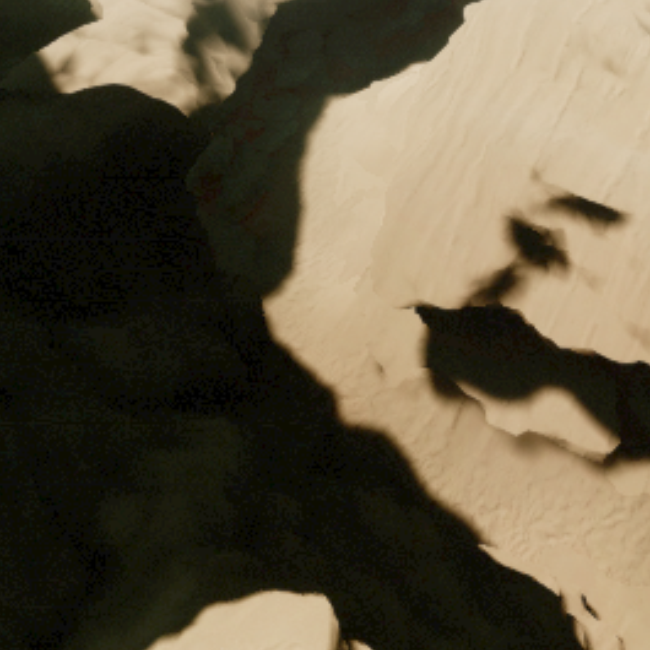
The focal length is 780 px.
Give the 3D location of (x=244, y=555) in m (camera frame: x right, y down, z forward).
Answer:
(-1.18, 3.58, 14.25)

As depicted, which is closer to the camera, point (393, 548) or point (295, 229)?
point (393, 548)

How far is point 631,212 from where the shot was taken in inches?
864

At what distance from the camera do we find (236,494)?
53.1ft

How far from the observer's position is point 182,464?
16.4 m

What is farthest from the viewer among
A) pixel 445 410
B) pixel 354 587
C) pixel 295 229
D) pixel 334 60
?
pixel 334 60

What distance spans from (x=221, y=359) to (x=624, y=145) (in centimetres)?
1366

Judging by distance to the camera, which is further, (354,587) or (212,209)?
(212,209)

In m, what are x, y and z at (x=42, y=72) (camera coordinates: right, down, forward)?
(-9.74, -9.02, 28.00)

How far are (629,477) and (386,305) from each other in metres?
9.31

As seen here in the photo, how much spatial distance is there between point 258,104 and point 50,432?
868 inches

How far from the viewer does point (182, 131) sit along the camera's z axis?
20.1 m

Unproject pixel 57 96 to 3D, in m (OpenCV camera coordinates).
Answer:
(-6.88, -6.10, 20.97)

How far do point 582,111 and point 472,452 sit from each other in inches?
440

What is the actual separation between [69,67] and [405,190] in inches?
516

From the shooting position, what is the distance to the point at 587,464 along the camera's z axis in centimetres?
2352

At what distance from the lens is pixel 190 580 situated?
13.5 m

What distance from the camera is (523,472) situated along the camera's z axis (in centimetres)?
2392

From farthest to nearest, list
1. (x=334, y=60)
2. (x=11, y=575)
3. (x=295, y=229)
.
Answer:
(x=334, y=60), (x=295, y=229), (x=11, y=575)

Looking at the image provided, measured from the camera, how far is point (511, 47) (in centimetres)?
2517

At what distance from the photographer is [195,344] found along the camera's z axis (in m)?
19.0

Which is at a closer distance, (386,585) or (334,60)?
(386,585)

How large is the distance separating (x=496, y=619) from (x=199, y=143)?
13.6 meters
